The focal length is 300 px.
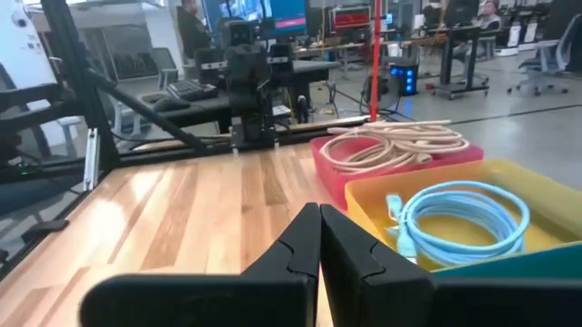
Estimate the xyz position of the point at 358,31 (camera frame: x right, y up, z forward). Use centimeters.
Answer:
(129.1, 262.8, 575.4)

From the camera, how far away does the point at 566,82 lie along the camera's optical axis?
4.572 m

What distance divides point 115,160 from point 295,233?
796 millimetres

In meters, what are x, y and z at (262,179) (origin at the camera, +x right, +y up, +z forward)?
(-0.062, -0.028, 0.612)

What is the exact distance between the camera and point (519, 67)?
4.963 metres

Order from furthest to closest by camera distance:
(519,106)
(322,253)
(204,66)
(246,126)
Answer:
1. (519,106)
2. (246,126)
3. (204,66)
4. (322,253)

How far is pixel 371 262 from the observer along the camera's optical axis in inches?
2.52

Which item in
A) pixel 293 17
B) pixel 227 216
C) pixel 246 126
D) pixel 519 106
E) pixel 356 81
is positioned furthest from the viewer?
pixel 356 81

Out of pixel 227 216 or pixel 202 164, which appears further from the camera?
pixel 202 164

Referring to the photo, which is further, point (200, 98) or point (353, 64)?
point (353, 64)

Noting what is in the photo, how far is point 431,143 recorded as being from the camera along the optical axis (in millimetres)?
489

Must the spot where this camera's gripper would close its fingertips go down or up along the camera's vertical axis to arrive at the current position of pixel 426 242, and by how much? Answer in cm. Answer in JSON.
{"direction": "down", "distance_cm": 6.8}

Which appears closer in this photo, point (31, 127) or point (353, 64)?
point (31, 127)

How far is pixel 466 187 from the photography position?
0.423 metres

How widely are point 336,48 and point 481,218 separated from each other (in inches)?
237.66

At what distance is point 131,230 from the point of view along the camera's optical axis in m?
0.479

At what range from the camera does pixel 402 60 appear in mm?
5230

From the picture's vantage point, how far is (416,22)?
5.124 m

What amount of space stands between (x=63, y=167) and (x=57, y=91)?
0.620 feet

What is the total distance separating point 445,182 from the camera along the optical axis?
0.445 meters

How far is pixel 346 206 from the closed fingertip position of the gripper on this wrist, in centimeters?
37.4

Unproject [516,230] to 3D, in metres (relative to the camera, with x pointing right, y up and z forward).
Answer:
(0.254, -0.073, 0.331)

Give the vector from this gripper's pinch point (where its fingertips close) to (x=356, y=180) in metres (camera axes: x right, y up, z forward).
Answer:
(0.080, -0.002, 0.314)

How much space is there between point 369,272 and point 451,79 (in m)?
5.919

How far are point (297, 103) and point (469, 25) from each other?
4.444 m

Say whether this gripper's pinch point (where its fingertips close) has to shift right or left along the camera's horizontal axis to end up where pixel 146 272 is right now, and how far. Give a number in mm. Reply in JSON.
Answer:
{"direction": "left", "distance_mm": 202}

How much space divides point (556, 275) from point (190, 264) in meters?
0.403
